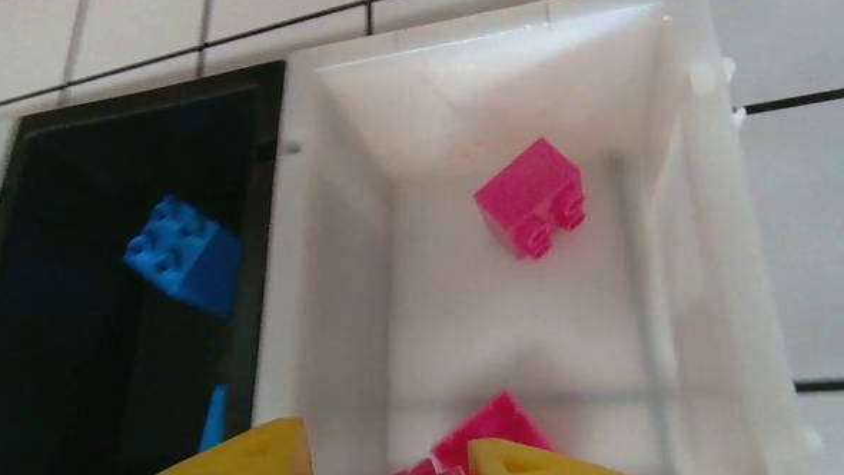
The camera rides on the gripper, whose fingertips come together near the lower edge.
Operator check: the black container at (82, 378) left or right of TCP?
left
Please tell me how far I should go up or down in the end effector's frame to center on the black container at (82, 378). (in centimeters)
7.4 down
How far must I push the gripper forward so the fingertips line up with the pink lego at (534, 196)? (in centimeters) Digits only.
10.9
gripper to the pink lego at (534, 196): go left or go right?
right
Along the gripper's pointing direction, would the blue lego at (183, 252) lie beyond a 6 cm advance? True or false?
true
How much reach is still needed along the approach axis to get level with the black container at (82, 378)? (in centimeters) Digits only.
11.2
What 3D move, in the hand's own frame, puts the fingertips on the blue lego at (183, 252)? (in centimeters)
8.1 left, 2.5 down, 12.7 forward
